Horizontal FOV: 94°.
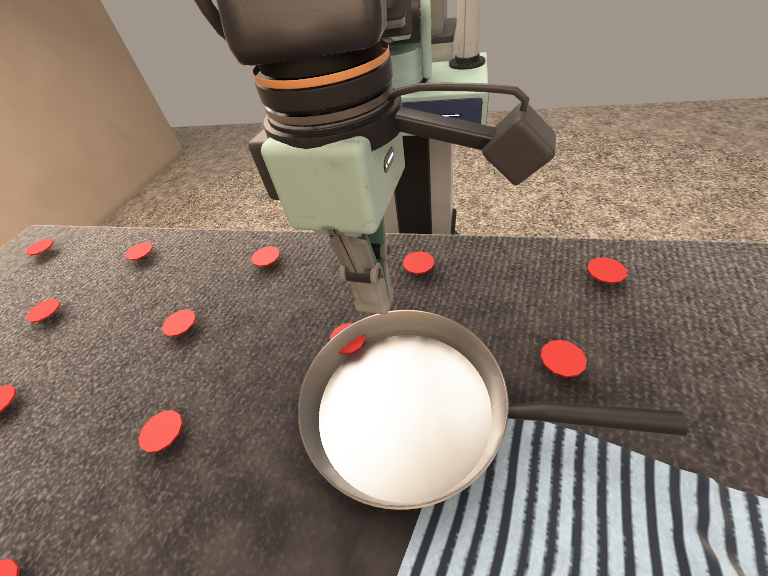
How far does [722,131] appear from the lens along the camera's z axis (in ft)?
6.902

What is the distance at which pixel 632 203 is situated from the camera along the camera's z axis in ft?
5.784

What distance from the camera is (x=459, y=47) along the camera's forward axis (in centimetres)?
85.5

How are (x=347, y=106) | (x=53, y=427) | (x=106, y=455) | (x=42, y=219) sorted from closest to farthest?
(x=347, y=106) → (x=106, y=455) → (x=53, y=427) → (x=42, y=219)

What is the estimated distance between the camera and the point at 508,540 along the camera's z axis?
0.342 m

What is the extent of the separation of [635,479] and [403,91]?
0.427m

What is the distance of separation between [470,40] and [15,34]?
2368 millimetres

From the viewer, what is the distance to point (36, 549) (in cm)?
38.8

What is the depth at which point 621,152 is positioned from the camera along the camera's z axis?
6.842 ft

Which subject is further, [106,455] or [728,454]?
[106,455]

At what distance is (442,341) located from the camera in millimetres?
496

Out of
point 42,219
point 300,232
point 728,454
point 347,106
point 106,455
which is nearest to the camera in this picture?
point 347,106

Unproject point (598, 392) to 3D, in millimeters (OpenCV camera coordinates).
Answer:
(258, 125, 428)

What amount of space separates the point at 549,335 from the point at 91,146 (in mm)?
2787

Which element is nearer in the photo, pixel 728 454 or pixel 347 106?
pixel 347 106

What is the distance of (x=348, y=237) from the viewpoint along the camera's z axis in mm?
205

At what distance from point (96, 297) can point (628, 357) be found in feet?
2.871

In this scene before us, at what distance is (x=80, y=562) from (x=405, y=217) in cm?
116.6

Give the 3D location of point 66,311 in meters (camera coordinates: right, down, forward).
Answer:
(-0.577, 0.043, 0.648)

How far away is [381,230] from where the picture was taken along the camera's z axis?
0.243 meters

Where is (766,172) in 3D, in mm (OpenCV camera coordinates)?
(1926, -582, 1797)

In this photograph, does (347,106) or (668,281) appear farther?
(668,281)

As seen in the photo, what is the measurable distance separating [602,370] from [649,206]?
5.619 ft
